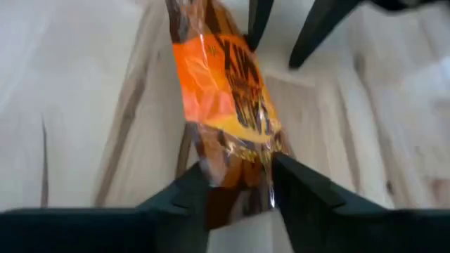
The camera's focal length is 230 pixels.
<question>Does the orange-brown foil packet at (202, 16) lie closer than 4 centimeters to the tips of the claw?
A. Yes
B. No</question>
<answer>B</answer>
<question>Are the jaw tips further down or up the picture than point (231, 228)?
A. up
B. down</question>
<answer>A</answer>
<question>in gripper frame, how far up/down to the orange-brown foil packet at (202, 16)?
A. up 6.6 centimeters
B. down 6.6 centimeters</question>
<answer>A</answer>
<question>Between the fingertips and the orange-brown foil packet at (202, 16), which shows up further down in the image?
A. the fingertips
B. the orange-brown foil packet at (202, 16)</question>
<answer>A</answer>
